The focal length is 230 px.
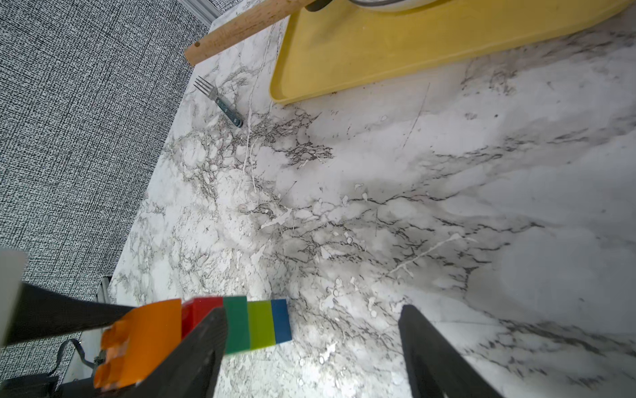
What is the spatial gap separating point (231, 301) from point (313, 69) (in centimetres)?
25.2

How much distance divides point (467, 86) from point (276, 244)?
21.0cm

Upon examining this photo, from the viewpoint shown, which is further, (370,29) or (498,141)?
(370,29)

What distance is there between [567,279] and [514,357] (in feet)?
0.145

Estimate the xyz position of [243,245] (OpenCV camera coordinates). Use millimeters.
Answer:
(-92, 52, 276)

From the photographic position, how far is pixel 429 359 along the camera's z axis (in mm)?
77

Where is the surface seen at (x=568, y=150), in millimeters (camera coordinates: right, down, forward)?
(135, -24, 126)

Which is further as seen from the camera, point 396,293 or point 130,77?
point 130,77

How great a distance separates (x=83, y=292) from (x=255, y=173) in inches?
25.38

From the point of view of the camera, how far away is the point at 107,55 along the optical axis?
1.711ft

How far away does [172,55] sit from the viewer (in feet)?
1.995

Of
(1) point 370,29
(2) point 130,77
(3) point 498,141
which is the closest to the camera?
(3) point 498,141

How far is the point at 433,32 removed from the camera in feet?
0.621

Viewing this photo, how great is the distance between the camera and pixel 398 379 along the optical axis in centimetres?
14.6

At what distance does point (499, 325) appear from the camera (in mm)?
126

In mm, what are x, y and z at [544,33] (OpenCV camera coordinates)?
(138, -94, 140)

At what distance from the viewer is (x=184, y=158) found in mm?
469

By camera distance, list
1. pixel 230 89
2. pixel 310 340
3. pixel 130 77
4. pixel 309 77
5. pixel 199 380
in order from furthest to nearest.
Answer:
1. pixel 130 77
2. pixel 230 89
3. pixel 309 77
4. pixel 310 340
5. pixel 199 380

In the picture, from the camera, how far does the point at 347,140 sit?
220 millimetres

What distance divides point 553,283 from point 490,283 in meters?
0.025

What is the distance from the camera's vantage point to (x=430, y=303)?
14.7 cm

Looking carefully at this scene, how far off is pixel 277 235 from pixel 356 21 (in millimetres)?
238

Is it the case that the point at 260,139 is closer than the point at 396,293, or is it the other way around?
the point at 396,293
